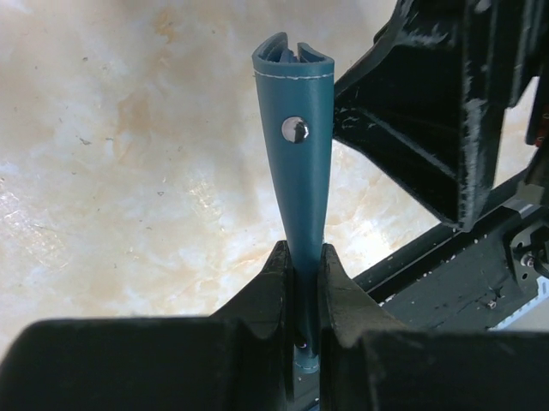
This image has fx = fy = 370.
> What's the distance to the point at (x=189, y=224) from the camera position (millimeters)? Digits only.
232
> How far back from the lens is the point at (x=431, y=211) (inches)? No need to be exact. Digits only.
5
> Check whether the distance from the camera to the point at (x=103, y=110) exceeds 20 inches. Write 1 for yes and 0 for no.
0
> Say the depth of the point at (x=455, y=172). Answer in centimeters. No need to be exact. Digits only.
11
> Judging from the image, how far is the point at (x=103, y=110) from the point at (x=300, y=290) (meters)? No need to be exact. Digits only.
0.15
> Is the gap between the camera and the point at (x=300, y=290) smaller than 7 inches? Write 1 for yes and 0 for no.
1
